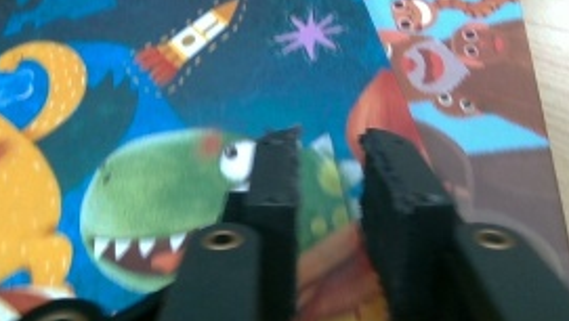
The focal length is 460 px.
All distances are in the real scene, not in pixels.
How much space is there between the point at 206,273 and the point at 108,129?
0.301 ft

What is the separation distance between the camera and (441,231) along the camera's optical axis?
0.073 meters

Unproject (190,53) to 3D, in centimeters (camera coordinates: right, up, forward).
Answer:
(-3.1, 3.6, 15.0)

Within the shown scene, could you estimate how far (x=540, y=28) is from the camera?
176mm

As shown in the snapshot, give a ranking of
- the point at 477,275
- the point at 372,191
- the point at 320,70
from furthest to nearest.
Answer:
1. the point at 320,70
2. the point at 372,191
3. the point at 477,275

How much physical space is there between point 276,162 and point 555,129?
0.383 ft

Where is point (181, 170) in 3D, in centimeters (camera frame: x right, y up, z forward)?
(-2.9, -0.3, 12.9)

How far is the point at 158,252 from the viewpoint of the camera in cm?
11.9

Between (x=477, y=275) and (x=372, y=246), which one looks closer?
(x=477, y=275)

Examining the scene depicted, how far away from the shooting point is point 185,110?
0.139 m

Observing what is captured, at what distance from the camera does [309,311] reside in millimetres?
108

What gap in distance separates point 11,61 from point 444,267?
0.510 feet

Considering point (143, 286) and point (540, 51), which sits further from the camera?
point (540, 51)

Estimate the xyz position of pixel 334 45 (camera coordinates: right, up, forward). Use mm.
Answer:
(16, 37, 146)

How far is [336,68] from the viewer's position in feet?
0.462

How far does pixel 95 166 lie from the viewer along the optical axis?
13.3 centimetres

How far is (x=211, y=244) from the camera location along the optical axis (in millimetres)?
69

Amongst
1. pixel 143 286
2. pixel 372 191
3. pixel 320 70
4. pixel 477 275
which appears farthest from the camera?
pixel 320 70

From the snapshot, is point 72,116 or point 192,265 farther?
point 72,116

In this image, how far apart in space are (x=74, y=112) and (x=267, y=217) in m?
0.098

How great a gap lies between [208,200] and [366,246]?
0.043 m

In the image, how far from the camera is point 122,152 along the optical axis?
0.442 feet

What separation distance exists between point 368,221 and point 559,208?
6.4 cm
